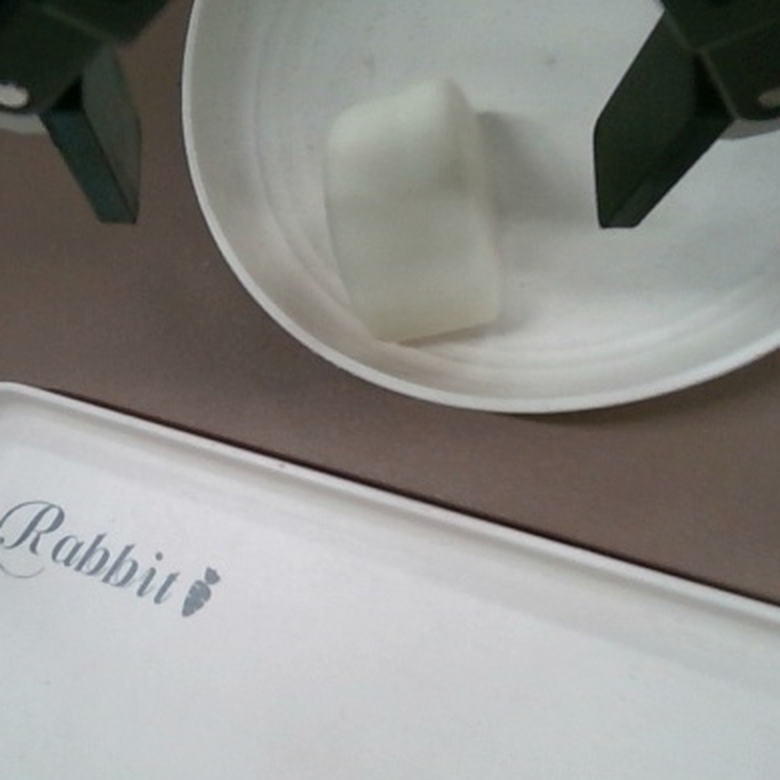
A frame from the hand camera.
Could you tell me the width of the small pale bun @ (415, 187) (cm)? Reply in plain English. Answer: Around 4.1 centimetres across.
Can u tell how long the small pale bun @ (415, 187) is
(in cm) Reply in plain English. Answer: I make the small pale bun @ (415, 187) about 6.0 centimetres.
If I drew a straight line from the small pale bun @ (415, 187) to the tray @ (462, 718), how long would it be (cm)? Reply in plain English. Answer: Estimated: 13.2 centimetres.
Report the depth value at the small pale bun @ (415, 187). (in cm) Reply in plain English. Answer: The small pale bun @ (415, 187) sits about 18.0 centimetres away.
